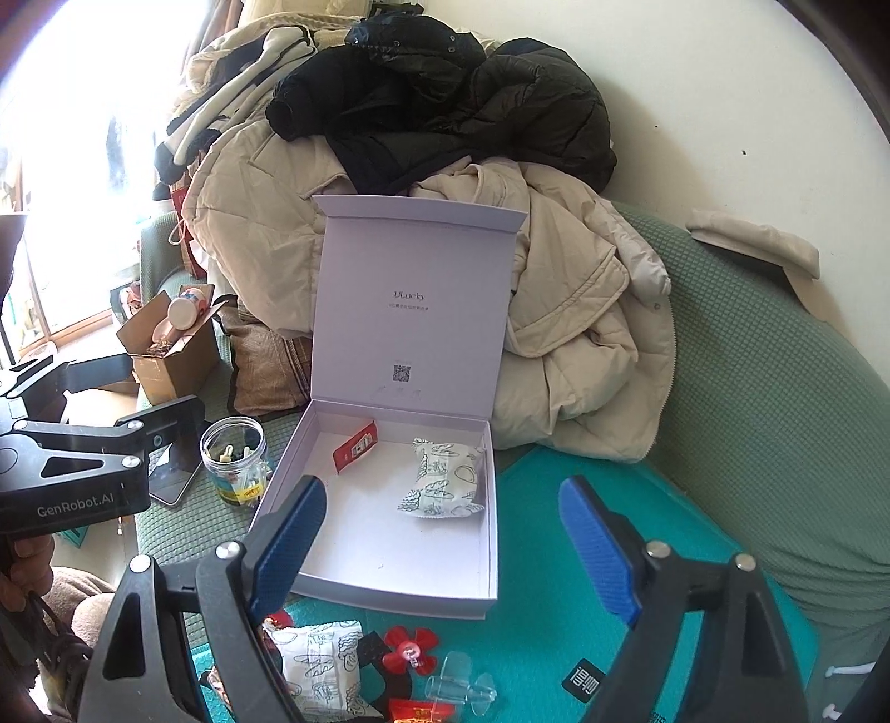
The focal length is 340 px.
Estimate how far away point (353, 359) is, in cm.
39.2
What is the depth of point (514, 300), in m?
0.41
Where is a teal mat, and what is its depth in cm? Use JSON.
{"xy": [556, 600], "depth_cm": 28.5}
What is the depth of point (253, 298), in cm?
35.3
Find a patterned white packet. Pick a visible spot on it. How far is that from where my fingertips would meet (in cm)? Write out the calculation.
Where the fingertips would meet: pixel (444, 478), depth ~ 12.9 cm
Patterned white packet: pixel (445, 478), depth ~ 34.2 cm
Forward = object depth - fingertip depth = 34.2 - 12.9 = 21.3 cm
Right of the fingertips ~ 0.2 cm
Down from the fingertips ~ 5.9 cm
Distance = sqrt(forward**2 + right**2 + down**2) = sqrt(21.3**2 + 0.2**2 + 5.9**2) = 22.1 cm
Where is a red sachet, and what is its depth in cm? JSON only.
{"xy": [354, 445], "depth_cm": 38.6}
